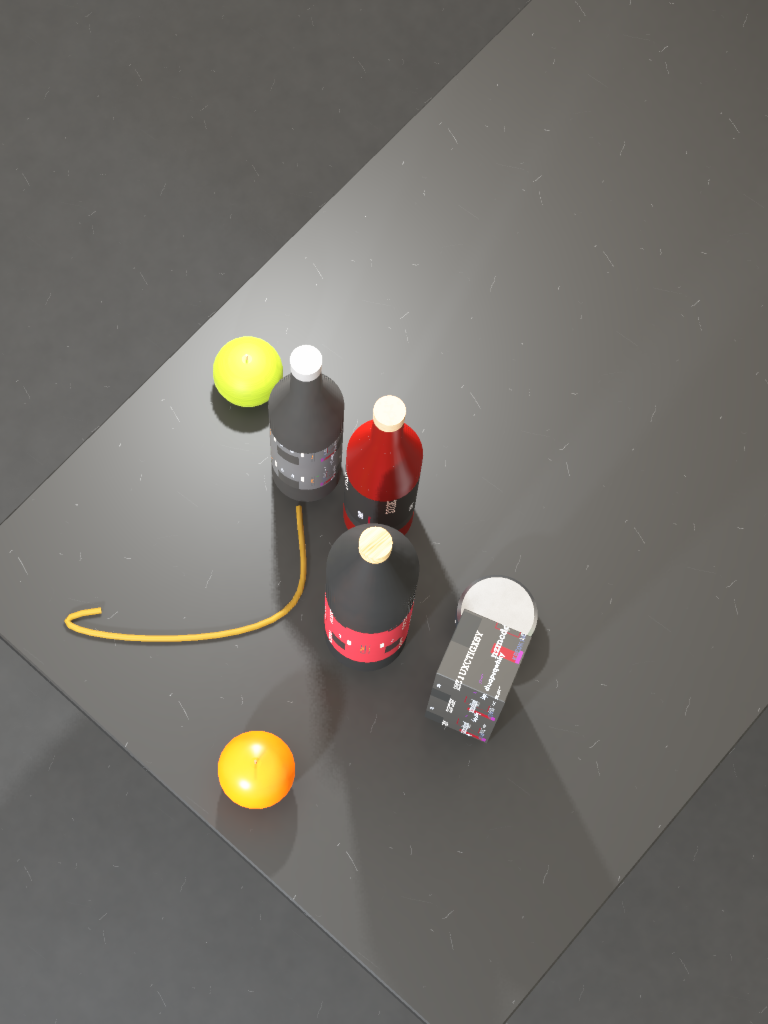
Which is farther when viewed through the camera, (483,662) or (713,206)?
(713,206)

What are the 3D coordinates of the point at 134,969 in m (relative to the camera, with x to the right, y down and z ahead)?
(-0.337, 0.617, 2.513)

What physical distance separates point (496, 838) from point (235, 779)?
0.28 m

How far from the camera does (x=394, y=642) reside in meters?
1.88

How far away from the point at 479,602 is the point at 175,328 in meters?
1.02

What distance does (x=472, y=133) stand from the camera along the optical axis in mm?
2170

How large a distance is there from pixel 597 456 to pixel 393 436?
0.37 m

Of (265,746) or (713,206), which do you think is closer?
(265,746)

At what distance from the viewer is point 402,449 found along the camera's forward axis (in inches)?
70.75

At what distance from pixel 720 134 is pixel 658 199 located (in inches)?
4.57

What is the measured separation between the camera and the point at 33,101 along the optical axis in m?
2.93

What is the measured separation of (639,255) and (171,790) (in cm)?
80.1

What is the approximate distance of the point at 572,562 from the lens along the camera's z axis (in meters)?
2.01

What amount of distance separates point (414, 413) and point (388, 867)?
0.50m

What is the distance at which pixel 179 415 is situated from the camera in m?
2.04

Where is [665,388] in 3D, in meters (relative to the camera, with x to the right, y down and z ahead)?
(0.314, -0.138, 2.077)

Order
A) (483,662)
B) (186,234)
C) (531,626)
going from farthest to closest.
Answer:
(186,234)
(531,626)
(483,662)

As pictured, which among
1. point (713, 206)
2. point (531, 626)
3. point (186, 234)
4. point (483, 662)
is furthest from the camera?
point (186, 234)

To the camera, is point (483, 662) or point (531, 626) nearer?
point (483, 662)

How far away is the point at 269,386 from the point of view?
6.574 feet

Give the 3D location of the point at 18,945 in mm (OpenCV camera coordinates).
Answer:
(-494, 586, 2517)

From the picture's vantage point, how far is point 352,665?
1.95 metres

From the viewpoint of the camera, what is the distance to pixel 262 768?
185.2 cm
